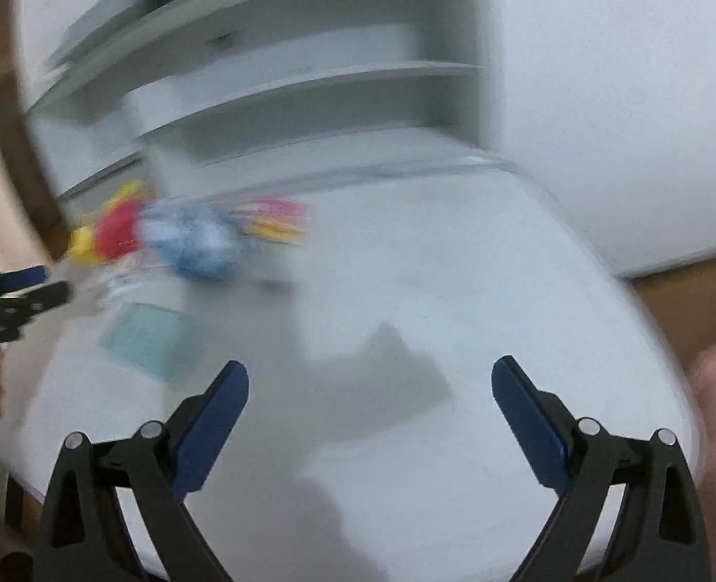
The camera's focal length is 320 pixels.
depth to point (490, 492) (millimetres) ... 125
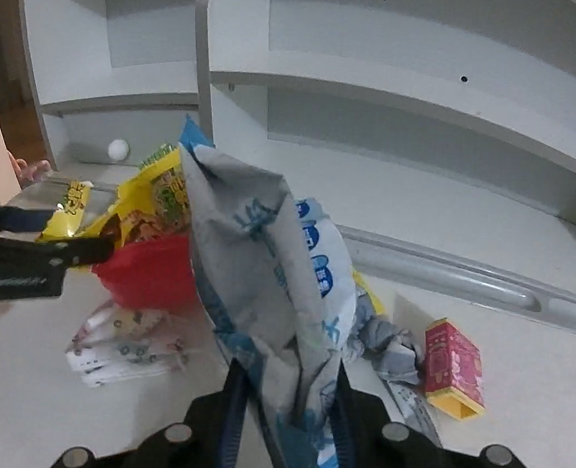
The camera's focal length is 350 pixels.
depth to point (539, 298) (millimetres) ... 248
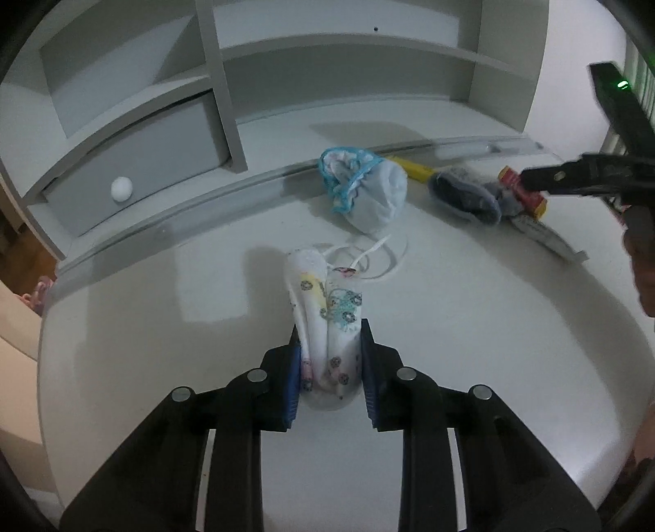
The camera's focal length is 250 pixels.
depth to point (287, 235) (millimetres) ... 179
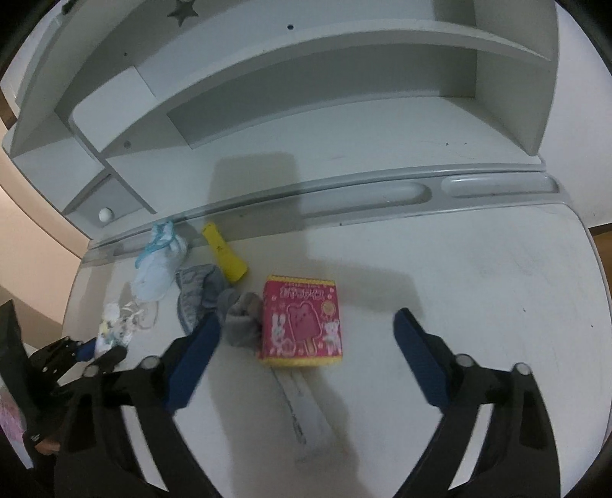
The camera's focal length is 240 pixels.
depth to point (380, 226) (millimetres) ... 165
